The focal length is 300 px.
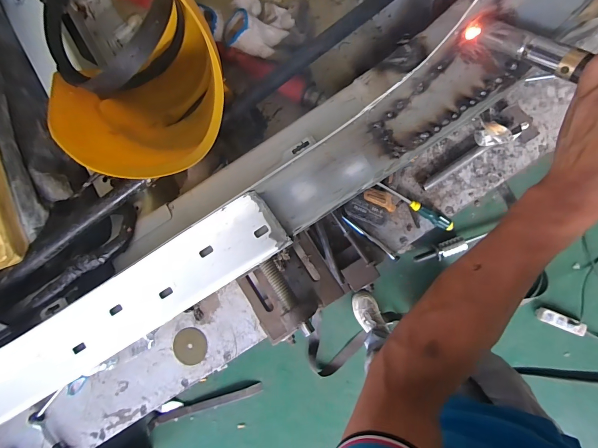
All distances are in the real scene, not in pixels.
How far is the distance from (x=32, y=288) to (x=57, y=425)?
88.1cm

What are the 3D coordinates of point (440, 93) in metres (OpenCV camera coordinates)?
(0.173, -0.159, 0.356)

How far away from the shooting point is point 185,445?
1.62 meters

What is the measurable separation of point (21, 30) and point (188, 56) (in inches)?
12.12

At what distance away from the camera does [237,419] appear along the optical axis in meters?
1.54

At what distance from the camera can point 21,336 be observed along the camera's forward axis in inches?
17.07

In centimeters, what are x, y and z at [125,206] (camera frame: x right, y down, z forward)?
(-25.2, -2.7, 46.9)

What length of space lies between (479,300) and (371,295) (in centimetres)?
107.8

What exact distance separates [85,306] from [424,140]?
500mm

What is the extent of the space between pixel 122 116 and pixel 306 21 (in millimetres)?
338

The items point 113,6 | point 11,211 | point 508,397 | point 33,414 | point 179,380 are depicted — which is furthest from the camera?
point 33,414

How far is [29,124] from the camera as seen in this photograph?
50.5 centimetres

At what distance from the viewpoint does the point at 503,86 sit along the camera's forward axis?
0.32m

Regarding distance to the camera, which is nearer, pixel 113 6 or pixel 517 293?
pixel 517 293

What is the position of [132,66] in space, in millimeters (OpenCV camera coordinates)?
(-221, -212, 424)

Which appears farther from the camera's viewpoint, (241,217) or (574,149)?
(241,217)

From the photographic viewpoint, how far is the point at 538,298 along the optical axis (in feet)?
4.04

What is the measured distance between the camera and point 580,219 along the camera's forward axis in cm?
23.9

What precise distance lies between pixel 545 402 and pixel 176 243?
1729 millimetres

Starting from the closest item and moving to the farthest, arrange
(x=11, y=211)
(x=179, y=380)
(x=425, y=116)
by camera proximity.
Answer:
(x=425, y=116), (x=11, y=211), (x=179, y=380)

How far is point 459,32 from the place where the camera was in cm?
29.1

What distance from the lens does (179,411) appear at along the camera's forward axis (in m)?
1.60

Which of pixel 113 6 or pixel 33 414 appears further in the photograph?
pixel 33 414
